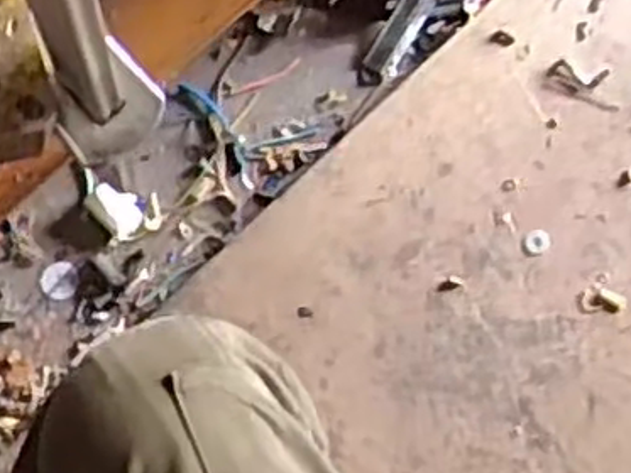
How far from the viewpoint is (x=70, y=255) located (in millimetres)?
1017

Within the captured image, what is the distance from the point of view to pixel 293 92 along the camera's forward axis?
42.65 inches

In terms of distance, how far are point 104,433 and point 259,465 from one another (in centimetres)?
6.8

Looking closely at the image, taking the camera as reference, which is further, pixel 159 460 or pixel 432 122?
pixel 432 122

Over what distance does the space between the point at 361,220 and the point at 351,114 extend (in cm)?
11.4

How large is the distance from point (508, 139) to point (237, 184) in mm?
263

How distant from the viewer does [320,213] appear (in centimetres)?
103.4

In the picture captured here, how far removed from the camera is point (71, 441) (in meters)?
0.48

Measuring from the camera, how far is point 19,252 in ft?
3.32

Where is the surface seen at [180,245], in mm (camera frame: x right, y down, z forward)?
(-128, 9, 1032)

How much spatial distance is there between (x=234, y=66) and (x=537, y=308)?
369 millimetres

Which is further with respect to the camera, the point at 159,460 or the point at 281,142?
the point at 281,142

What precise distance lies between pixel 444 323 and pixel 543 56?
0.938 ft

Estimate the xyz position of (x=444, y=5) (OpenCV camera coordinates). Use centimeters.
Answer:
(12.7, -23.1, 110.5)

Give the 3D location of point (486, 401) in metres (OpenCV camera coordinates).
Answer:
(0.150, 0.146, 1.006)

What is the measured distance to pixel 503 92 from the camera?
1.08 meters

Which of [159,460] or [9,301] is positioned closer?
[159,460]

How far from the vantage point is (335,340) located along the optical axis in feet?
3.26

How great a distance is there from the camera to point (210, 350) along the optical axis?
1.631 feet

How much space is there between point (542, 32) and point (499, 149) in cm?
13.1

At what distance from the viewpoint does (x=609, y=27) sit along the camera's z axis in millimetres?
1116
